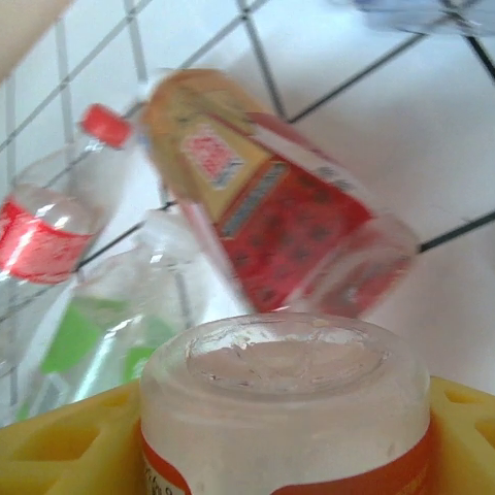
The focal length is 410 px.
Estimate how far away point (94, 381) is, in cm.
20.0
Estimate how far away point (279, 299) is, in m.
0.14
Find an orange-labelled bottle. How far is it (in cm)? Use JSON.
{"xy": [285, 397], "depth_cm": 6.6}
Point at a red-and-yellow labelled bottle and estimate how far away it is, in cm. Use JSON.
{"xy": [266, 206], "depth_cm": 14.7}
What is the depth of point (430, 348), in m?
0.17
